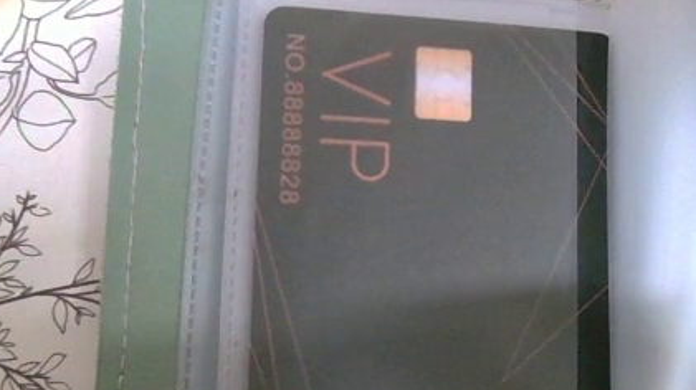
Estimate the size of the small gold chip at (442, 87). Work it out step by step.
Actual size ≈ 1.1 cm
Opposite edges: (442, 119), (444, 48)
Size in the image = √((444 - 442)² + (119 - 48)²) = 71 px
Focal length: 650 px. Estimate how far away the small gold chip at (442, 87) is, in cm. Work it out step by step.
Distance from the camera = focal length × actual size / size in the image = 650 × 1.1 / 71 = 10.1 cm
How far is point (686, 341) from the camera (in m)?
0.093
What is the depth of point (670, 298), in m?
0.093
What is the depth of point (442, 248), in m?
0.091
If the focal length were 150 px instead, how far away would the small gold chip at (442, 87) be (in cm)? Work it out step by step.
Distance from the camera = focal length × actual size / size in the image = 150 × 1.1 / 71 = 2.3 cm
